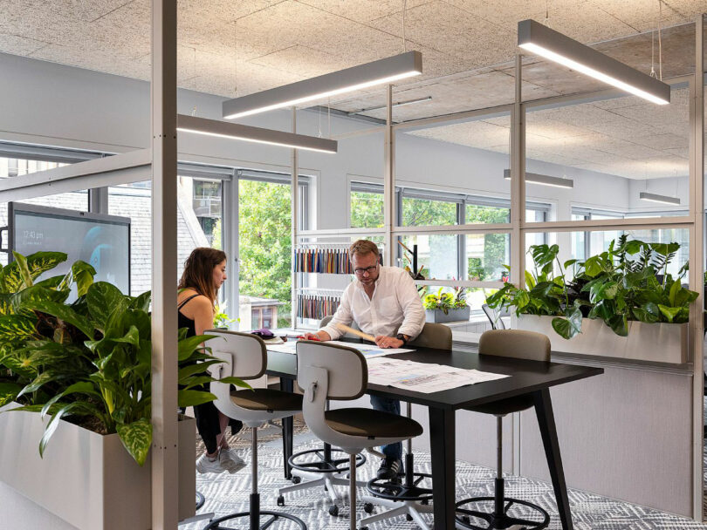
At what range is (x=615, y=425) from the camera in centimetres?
364

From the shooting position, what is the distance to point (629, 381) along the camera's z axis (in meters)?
3.60

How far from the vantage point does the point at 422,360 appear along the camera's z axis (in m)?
3.26

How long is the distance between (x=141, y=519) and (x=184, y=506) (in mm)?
111

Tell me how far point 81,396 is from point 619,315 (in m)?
2.74

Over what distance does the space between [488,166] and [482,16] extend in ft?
16.6

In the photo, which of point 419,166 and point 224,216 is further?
point 419,166

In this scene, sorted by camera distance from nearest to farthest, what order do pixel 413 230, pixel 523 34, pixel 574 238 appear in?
1. pixel 523 34
2. pixel 413 230
3. pixel 574 238

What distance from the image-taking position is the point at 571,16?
396 cm

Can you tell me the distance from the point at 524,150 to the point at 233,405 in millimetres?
2354

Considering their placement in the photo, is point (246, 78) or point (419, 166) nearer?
point (246, 78)

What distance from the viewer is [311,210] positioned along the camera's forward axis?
6629mm

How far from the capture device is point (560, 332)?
3654 mm

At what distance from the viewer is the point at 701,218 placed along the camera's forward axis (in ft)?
11.1

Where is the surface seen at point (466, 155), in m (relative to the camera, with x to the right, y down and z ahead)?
(1.43, -1.38, 8.52)

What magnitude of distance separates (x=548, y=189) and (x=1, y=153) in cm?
768

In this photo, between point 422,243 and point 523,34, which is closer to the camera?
point 523,34

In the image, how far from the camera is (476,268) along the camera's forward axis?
348 inches

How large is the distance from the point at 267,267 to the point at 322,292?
0.65 metres

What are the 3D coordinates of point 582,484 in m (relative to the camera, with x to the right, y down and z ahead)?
(1.28, 1.22, 3.76)

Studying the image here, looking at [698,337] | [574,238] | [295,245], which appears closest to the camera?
[698,337]

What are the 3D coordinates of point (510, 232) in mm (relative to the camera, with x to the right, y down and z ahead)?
(972, -203, 4184)

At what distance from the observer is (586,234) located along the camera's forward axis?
11.3 m
